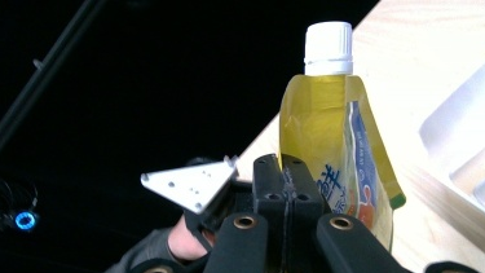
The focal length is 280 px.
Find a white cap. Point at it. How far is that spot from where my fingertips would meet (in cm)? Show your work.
Where the fingertips would meet: at (270, 171), depth ~ 11.2 cm
White cap: at (329, 58), depth ~ 13.5 cm
Forward = object depth - fingertip depth = 13.5 - 11.2 = 2.3 cm
Right of the fingertips ~ 3.0 cm
Down from the fingertips ~ -5.3 cm
Distance = sqrt(forward**2 + right**2 + down**2) = sqrt(2.3**2 + 3.0**2 + (-5.3)**2) = 6.5 cm
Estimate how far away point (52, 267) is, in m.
1.18
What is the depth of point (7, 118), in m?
0.84
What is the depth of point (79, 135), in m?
1.00
